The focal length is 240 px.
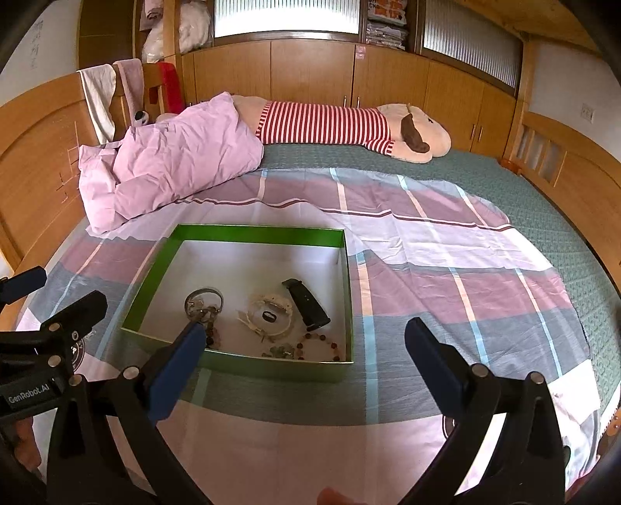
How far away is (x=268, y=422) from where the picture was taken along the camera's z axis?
218 mm

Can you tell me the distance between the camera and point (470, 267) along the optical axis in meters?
0.400

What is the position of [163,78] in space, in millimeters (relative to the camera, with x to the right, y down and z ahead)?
(-628, -764, 690)

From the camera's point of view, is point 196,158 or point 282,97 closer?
point 196,158

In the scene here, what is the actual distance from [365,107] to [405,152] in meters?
0.392

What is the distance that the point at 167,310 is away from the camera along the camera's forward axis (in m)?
0.315

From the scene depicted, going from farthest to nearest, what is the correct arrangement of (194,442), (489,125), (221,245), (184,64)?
(489,125)
(184,64)
(221,245)
(194,442)

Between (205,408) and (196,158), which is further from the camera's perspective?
(196,158)

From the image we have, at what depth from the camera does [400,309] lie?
0.330 meters

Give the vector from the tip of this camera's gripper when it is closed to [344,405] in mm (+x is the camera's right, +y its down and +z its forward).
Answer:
(43, 142, 106)

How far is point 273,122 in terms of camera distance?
818 millimetres

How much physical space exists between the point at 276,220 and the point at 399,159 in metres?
0.591

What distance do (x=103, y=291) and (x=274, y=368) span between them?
1.210 ft

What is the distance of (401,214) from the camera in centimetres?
52.4

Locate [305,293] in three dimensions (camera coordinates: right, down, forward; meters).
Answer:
(-0.002, 0.054, 0.313)

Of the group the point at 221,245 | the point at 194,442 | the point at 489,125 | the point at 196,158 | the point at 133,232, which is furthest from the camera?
the point at 489,125

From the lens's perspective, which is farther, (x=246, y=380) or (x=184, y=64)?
(x=184, y=64)

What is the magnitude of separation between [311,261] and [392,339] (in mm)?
178

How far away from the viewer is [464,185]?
0.697 m

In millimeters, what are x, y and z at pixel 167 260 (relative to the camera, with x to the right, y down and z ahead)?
(-219, 13, 330)

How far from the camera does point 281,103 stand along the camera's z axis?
848 mm

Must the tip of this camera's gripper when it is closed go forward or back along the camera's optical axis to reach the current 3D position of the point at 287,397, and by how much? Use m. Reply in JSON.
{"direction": "forward", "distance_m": 0.114}

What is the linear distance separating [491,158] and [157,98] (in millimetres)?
1830

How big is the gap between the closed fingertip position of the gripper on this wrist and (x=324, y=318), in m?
0.166

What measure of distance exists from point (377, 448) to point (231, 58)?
1.345 metres

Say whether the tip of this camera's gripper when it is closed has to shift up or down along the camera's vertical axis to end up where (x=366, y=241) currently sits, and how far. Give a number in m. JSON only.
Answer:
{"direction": "up", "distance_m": 0.059}

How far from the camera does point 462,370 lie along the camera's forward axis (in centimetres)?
6.4
